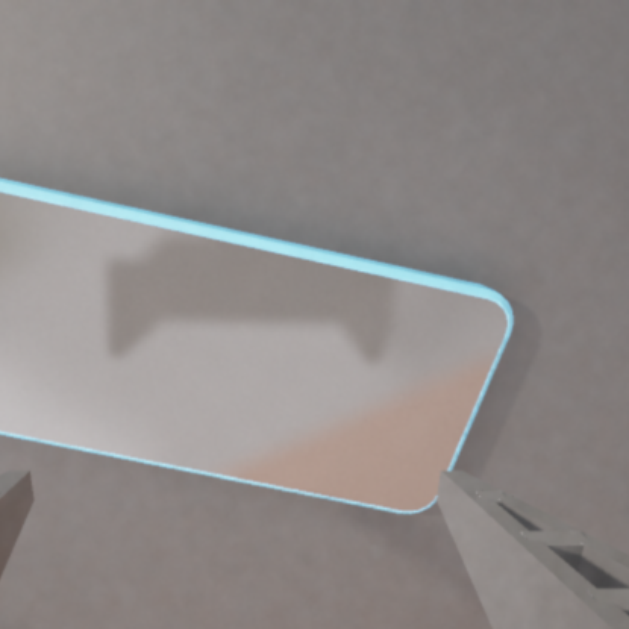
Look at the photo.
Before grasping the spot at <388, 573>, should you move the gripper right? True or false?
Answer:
True.
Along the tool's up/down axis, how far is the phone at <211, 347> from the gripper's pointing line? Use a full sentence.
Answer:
In tool coordinates, the vertical delta from the gripper's pointing axis to the phone at <211, 347> is 0.017 meters up.
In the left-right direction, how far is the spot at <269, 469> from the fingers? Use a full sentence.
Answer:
The TCP must translate sideways to align with the spot at <269, 469>, by 0.010 meters right.
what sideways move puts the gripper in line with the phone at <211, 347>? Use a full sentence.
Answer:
The side offset from the fingertips to the phone at <211, 347> works out to 0.006 meters left.
